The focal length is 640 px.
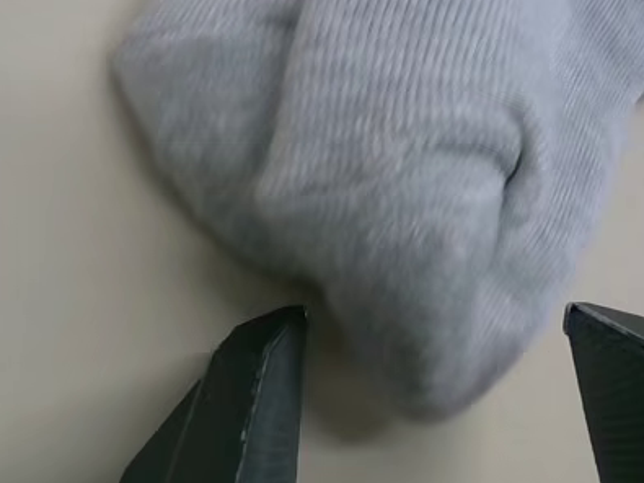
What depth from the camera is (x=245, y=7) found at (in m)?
0.088

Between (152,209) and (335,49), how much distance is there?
0.035 metres

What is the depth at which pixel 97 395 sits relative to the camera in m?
0.086

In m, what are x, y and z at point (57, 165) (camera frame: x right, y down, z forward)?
(-0.035, -0.010, 0.089)

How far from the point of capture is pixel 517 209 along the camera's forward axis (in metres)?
0.089

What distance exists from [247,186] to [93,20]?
33 millimetres

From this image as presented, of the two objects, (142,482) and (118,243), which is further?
(118,243)

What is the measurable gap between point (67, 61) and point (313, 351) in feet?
0.175

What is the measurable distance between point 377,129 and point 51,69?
0.155 feet

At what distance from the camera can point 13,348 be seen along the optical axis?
8.3cm

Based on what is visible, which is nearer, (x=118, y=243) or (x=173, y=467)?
(x=173, y=467)

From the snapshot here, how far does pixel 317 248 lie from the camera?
79 millimetres

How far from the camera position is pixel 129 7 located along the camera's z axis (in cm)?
9.7

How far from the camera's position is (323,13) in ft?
0.258

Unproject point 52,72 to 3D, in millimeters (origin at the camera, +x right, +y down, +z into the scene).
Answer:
(-37, -23, 91)

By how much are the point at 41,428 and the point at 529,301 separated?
0.069m

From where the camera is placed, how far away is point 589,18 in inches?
4.61

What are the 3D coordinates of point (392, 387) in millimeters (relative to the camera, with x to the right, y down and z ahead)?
(10, 21, 89)

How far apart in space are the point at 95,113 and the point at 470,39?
0.170 feet

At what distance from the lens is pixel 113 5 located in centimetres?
9.6

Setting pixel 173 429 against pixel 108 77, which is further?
pixel 108 77
